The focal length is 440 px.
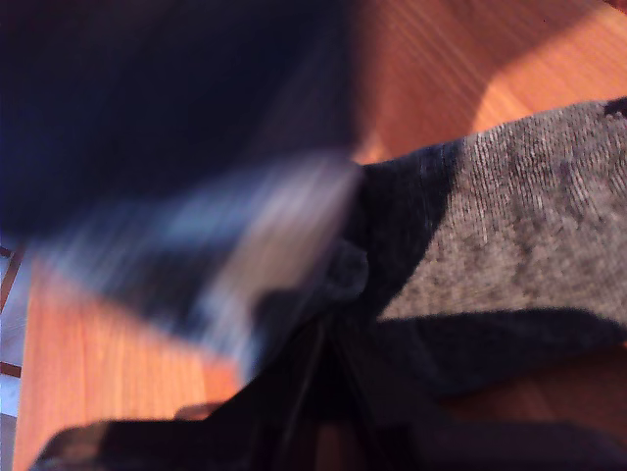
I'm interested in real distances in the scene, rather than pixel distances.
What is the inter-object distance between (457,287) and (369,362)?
0.042 meters

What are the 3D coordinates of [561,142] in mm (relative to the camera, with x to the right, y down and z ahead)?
(70, -27, 129)

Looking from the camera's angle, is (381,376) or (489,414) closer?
(381,376)

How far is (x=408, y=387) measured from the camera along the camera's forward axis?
3.53 inches

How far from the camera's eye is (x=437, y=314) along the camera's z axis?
0.126 m

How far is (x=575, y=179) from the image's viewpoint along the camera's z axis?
0.408ft

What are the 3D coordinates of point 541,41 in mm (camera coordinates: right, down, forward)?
(82, -71, 165)

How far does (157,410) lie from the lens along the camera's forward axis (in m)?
0.155

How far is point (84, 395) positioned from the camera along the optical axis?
0.171m

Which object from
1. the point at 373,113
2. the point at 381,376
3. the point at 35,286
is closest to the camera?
the point at 381,376

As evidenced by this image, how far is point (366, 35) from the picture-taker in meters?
0.208

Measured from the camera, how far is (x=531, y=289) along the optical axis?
0.120 meters

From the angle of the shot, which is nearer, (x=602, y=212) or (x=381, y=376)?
(x=381, y=376)

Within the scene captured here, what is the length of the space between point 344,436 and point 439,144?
0.308 feet

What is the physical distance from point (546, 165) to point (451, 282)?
0.044 meters

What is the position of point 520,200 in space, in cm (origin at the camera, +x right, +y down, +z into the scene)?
(5.8, -1.0, 13.0)

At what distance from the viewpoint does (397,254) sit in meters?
0.138

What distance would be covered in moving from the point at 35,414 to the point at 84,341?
0.105 feet

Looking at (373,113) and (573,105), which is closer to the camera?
(573,105)

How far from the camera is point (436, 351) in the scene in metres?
0.123

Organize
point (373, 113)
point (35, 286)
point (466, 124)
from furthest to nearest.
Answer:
point (35, 286), point (373, 113), point (466, 124)

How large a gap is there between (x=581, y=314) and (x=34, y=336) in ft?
0.694

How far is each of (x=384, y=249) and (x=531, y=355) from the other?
0.050m
